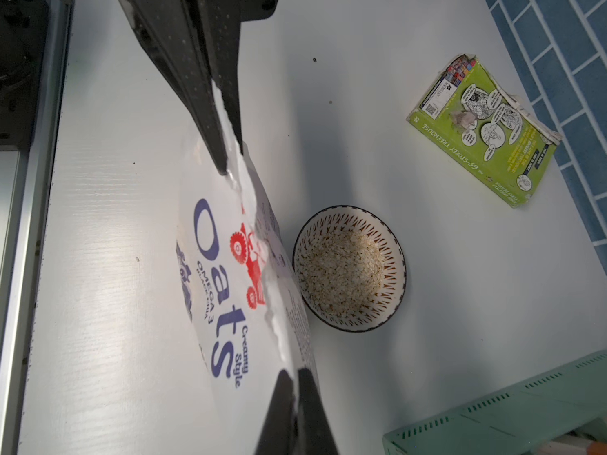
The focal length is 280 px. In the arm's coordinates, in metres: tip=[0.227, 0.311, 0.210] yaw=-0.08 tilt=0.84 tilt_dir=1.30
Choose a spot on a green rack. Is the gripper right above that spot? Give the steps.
Green rack: pixel (503, 424)
Going straight down, the gripper lands at: (247, 349)
Offset right in the picture ≈ 0.238 m
Offset up in the picture ≈ -0.057 m
Picture right, in the arm's axes = (cos(yaw), sin(yaw)) = (cos(-0.08), sin(-0.08)) = (0.997, -0.080)
Picture up, in the arm's axes = (-sin(yaw), cos(yaw)) = (0.080, 0.997)
Move = offset right × picture right + offset up × picture up = 0.238 × (0.997, -0.080) + (-0.057) × (0.080, 0.997) = (0.233, -0.076) m
Goal = tip + move = (0.227, 0.311) + (0.233, -0.076) = (0.460, 0.235) m
Length of the move = √(0.233² + (-0.076)²) = 0.245 m
Lined up (within 0.02 m)? 0.245 ≥ 0.02, so no
